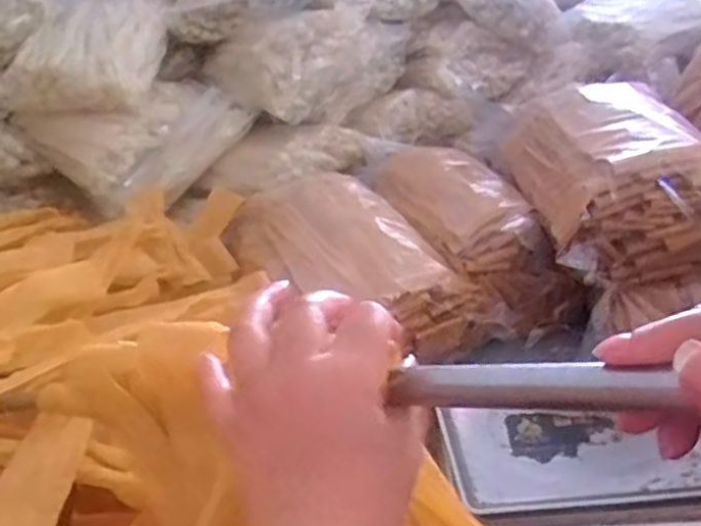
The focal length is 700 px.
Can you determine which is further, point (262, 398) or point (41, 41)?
point (41, 41)

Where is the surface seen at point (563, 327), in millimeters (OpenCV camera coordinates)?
(390, 118, 1264)

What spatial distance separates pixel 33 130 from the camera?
1461 millimetres

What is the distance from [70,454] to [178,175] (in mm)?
799

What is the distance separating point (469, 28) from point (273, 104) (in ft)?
1.911

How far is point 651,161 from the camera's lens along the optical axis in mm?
1029

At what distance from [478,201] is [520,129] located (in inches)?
6.55

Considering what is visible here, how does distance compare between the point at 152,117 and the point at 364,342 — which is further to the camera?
the point at 152,117

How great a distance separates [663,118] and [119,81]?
983mm

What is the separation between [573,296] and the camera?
1219 millimetres

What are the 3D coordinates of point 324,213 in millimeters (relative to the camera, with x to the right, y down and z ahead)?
(-44, -84, 1185)

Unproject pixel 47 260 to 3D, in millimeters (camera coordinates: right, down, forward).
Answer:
(-466, -4, 1084)

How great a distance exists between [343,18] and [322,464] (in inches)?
49.62

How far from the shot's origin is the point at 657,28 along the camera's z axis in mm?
1744

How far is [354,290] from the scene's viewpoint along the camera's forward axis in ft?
3.613

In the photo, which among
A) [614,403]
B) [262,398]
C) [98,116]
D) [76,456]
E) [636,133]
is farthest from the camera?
[98,116]

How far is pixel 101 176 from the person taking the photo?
1.355 meters

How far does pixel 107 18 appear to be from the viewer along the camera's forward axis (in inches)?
57.32

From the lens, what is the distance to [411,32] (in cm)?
167.4

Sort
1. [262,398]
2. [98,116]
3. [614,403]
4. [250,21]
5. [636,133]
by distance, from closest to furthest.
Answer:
[614,403], [262,398], [636,133], [98,116], [250,21]

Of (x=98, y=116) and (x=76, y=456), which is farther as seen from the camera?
(x=98, y=116)

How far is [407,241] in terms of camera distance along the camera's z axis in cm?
115.3

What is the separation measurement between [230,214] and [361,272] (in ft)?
1.012
